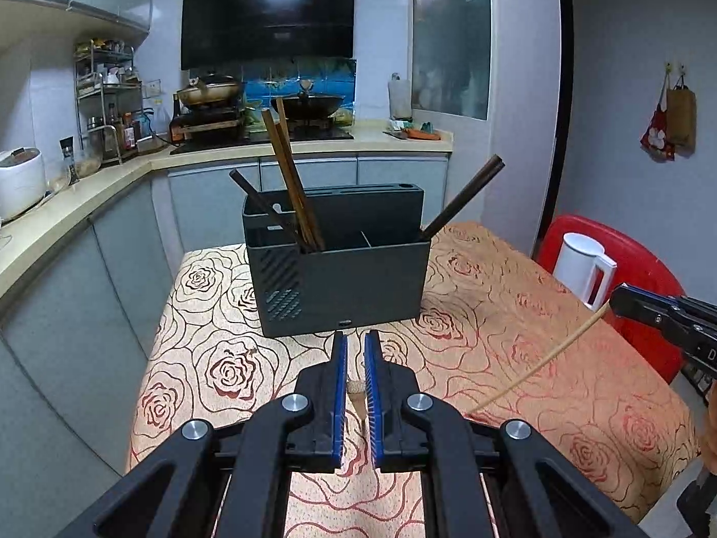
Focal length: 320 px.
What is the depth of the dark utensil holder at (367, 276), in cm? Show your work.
Actual span ≈ 20.5 cm
Edge pixels: (250, 269), (429, 244)
Span in the image = √((429 − 250)² + (269 − 244)²) = 181 px
Depth = focal length × actual span / span in the image = 320 × 20.5 / 181 = 36.2 cm
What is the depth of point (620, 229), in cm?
154.1
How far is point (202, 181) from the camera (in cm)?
107.0
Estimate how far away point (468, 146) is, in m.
1.067
